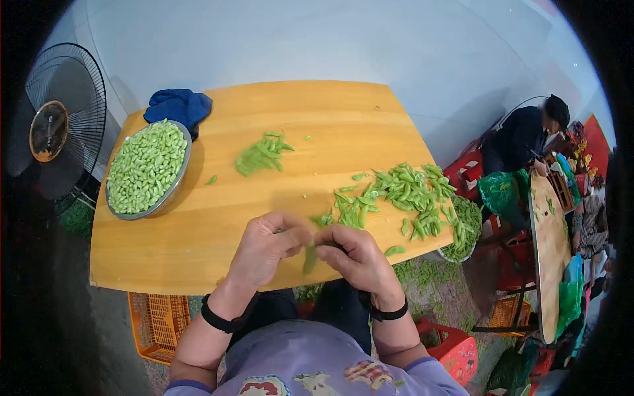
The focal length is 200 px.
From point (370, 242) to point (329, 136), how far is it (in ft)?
1.102

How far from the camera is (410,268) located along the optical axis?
110.5cm

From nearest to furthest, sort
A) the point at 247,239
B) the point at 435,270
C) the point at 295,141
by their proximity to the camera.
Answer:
1. the point at 247,239
2. the point at 295,141
3. the point at 435,270

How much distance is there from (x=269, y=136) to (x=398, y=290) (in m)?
0.404

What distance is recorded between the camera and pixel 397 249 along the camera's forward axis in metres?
0.378

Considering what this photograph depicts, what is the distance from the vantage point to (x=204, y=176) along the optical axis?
400 mm

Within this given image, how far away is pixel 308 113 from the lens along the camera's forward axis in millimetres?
517

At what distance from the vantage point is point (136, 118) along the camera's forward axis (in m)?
0.470

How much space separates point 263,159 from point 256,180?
0.049 m

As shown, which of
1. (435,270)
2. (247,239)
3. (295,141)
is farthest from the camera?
(435,270)

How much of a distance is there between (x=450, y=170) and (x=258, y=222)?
1.920 metres

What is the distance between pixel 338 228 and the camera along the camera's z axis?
236 mm

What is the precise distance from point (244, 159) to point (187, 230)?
193 mm

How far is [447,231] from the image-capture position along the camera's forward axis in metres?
0.419

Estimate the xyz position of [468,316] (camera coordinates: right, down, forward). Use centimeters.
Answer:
(115.2, 87.8, 97.2)

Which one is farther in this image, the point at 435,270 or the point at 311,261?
the point at 435,270

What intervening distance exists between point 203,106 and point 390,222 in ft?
1.872

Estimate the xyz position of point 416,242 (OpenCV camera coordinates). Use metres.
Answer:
(0.224, 0.098, 0.393)

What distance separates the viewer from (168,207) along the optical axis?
0.347 m

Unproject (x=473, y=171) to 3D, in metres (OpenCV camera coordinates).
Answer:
(1.391, -0.230, 1.348)

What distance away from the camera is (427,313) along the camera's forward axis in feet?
3.271

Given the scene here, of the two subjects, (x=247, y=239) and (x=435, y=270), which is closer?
(x=247, y=239)
